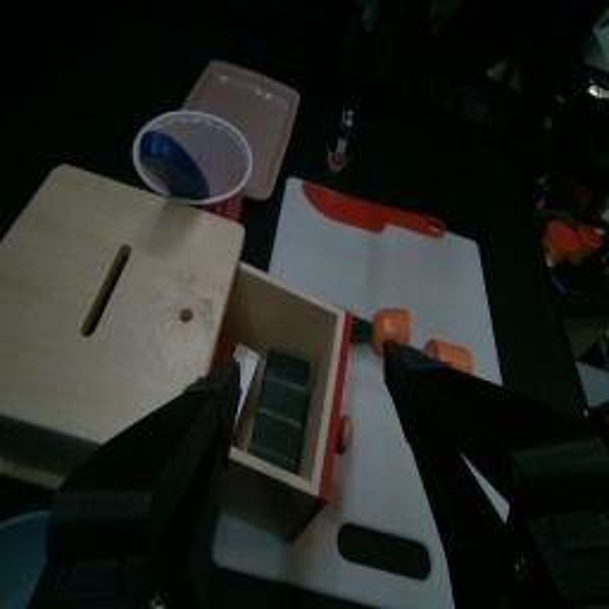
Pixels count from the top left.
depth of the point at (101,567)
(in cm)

6.9

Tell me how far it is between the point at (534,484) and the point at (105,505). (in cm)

8.2

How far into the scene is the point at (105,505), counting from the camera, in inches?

2.8

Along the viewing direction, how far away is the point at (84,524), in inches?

2.7

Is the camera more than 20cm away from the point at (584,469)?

no

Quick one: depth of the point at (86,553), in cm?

6.9

